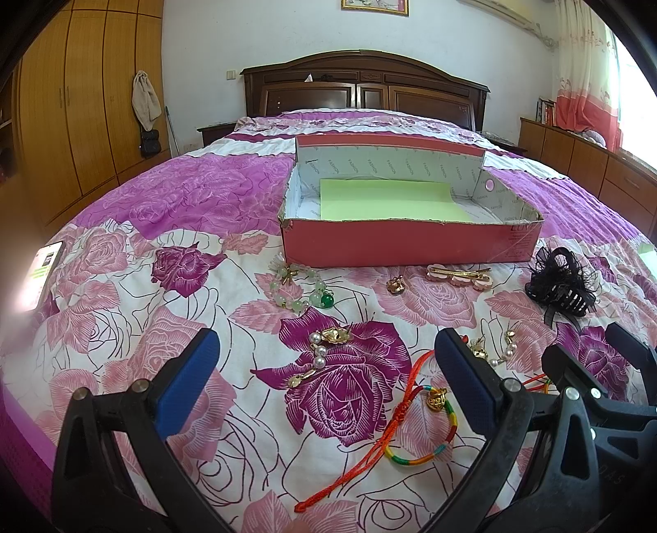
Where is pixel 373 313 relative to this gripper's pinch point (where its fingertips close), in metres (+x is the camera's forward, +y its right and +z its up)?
(0.041, 0.034, -0.001)

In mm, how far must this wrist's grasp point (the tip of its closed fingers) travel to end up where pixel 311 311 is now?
44

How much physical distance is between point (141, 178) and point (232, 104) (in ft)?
5.925

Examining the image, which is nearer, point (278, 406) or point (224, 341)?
point (278, 406)

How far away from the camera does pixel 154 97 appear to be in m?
1.463

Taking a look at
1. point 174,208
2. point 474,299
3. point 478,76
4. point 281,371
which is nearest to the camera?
point 281,371

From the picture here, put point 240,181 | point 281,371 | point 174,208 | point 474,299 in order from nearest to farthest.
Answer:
point 281,371
point 474,299
point 174,208
point 240,181

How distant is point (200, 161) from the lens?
541mm

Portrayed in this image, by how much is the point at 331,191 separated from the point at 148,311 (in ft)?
0.864

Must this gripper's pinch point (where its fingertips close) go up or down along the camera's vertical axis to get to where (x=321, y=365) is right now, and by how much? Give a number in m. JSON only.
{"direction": "down", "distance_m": 0.026}

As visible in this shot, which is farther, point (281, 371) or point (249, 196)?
point (249, 196)

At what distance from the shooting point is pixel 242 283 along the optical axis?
0.638 feet

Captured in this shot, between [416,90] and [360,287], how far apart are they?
202.6 cm

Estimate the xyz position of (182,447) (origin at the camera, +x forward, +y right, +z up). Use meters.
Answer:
(0.084, -0.069, -0.091)

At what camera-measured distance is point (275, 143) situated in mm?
711

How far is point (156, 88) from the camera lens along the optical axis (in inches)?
58.57

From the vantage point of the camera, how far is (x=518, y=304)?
165 millimetres

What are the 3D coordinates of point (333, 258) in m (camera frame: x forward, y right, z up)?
(0.210, 0.007, 0.003)

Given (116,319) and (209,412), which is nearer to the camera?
(209,412)

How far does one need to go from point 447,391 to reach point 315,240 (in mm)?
145

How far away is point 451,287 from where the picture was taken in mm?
194

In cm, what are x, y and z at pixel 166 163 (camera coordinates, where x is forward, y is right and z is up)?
(54.8, -42.7, 26.6)

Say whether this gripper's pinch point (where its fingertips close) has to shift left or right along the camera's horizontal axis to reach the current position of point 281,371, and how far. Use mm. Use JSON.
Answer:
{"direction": "left", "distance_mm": 25}

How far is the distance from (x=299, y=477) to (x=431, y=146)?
1.192ft

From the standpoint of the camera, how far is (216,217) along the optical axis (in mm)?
295

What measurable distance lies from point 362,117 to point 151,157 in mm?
1811

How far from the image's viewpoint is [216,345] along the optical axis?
0.101m
